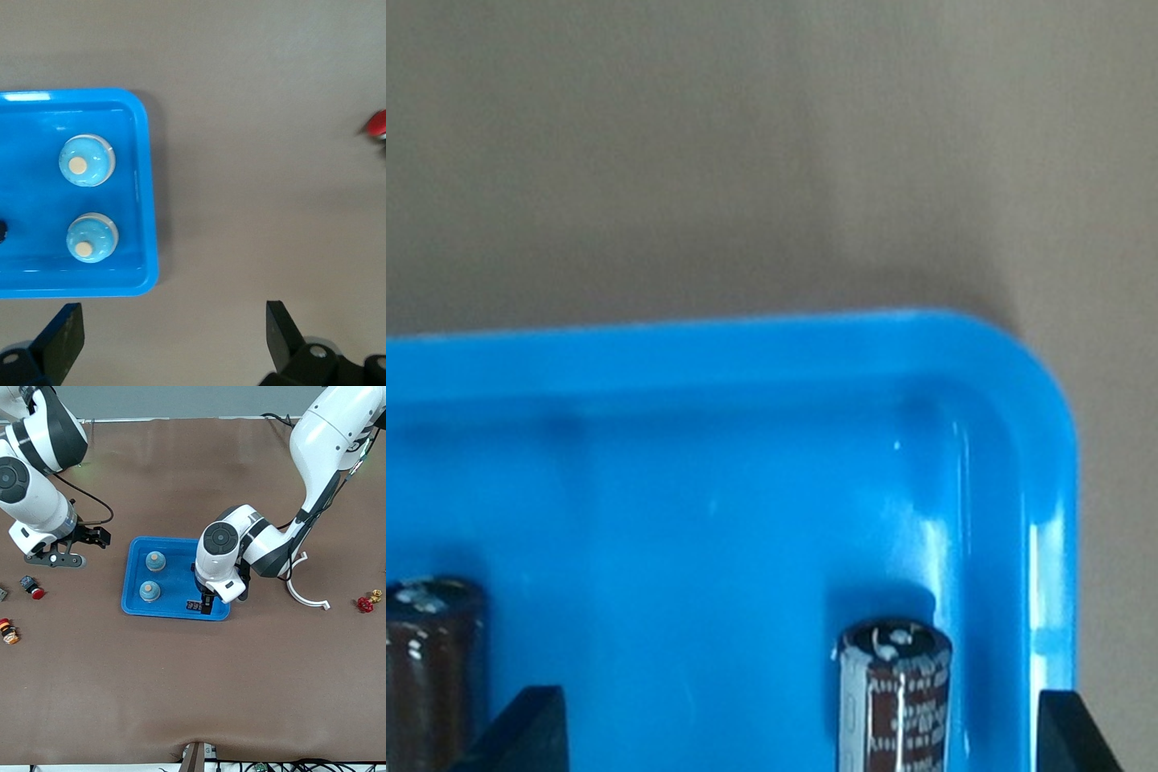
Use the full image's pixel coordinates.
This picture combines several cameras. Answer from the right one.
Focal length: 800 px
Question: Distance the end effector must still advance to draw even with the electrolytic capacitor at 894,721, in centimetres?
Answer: It's 3.0 centimetres.

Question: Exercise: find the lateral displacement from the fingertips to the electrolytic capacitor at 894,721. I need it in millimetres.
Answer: Something like 21 millimetres to the right.

